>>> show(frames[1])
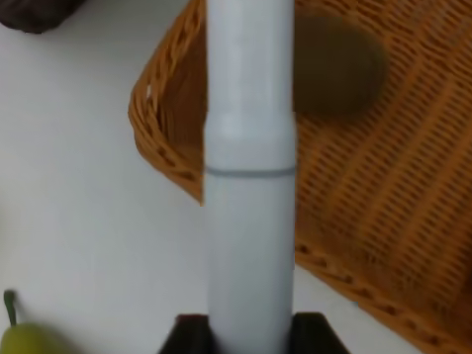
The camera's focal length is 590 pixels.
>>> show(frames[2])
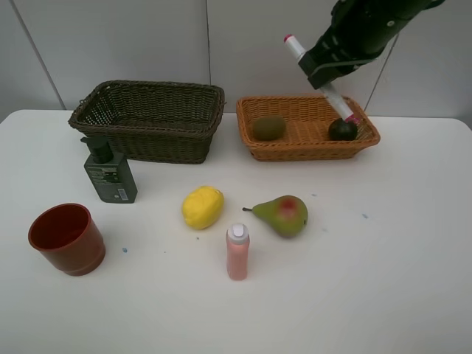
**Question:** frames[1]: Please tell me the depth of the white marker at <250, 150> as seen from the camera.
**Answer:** 9.5 cm

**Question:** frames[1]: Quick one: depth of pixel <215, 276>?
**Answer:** 10.3 cm

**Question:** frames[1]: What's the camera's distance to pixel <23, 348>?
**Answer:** 30.0 cm

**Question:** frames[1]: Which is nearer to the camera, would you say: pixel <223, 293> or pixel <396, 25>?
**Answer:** Pixel <223, 293>

